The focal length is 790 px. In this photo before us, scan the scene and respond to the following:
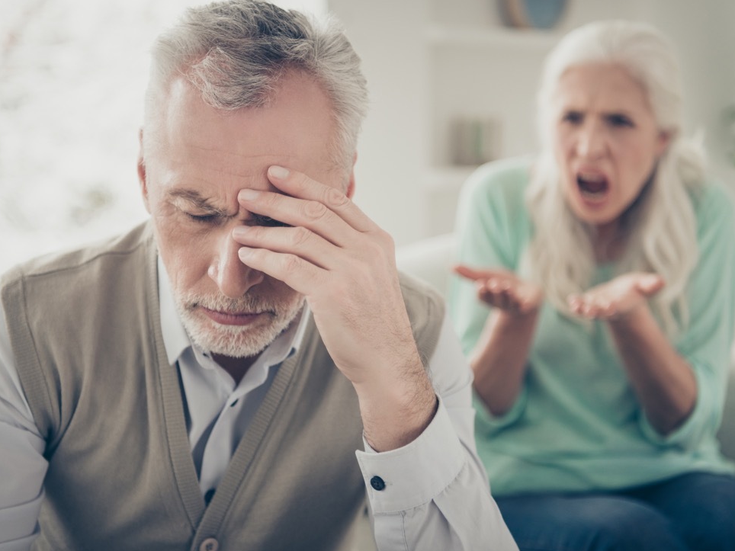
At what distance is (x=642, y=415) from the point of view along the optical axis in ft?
5.21

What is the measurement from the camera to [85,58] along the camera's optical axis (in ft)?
9.07

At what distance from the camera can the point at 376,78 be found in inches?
109

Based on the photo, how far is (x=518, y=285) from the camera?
144 cm

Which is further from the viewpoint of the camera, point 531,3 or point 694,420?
point 531,3

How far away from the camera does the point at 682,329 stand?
1665 mm

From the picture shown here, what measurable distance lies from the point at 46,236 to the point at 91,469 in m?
1.97

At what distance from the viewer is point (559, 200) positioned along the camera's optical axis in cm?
169

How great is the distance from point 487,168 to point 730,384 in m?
0.78

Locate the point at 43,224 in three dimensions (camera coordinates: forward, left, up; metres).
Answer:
(2.80, 1.15, 0.18)

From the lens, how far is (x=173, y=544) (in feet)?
3.45

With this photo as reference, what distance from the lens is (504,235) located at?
5.68ft

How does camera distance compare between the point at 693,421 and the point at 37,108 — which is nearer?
the point at 693,421

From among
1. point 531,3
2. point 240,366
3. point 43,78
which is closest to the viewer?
point 240,366

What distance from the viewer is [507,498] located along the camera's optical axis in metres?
1.51

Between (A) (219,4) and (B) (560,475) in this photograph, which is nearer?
(A) (219,4)

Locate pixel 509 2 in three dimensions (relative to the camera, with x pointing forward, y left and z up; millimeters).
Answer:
(3307, -596, 1145)

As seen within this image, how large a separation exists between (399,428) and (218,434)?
27cm

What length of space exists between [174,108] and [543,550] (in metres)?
0.93

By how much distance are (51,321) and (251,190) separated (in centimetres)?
34

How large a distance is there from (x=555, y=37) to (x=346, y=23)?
115 cm

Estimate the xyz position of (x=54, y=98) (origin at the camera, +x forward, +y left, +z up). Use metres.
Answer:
(2.74, 1.09, 0.61)

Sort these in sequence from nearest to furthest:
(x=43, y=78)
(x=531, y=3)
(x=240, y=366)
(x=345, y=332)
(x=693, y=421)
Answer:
(x=345, y=332)
(x=240, y=366)
(x=693, y=421)
(x=43, y=78)
(x=531, y=3)
